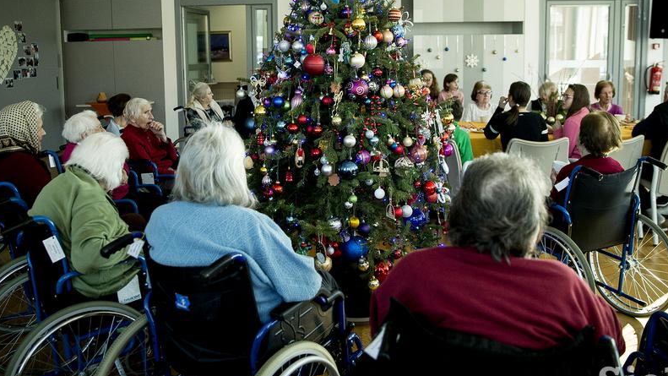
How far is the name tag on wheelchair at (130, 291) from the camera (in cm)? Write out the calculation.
Edges: (134, 276), (138, 300)
True size ≈ 9.9 cm
Apparent size = sqrt((138 - 134)^2 + (300 - 276)^2) = 24 px
Focal length ≈ 630 px
Distance = focal length * true size / apparent size = 630 * 9.9 / 24 = 259.9 cm
